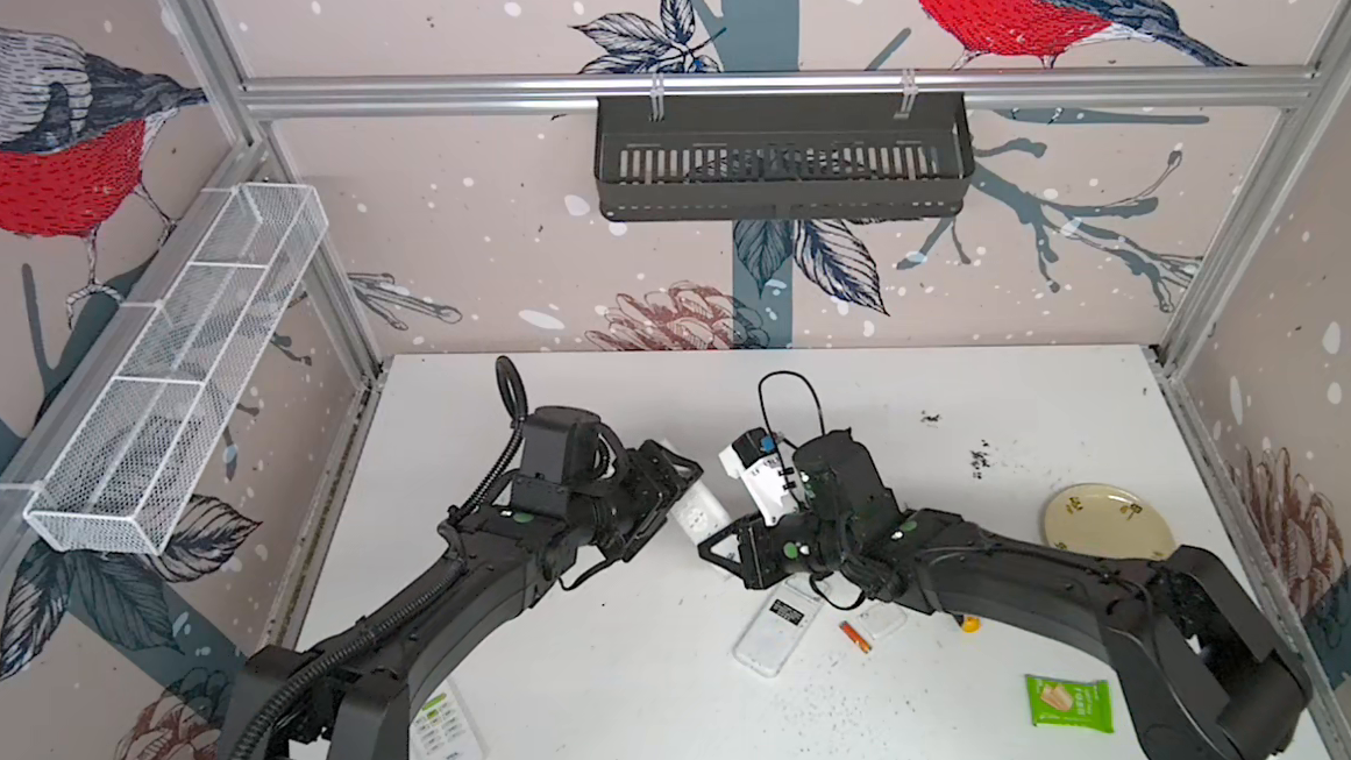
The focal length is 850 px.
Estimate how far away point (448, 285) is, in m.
1.170
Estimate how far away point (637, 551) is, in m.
0.845
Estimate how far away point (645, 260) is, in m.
1.149
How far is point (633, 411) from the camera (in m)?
1.258
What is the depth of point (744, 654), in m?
0.924
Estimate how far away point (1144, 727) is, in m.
0.517
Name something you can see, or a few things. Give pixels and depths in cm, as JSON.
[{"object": "green snack packet", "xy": [1079, 703], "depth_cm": 88.4}]
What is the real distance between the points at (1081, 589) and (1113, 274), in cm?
75.7
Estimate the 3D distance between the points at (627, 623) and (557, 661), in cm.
8.7
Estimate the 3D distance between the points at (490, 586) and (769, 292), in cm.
71.4
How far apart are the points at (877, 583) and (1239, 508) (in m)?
0.699
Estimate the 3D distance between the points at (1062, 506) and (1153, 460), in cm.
16.5
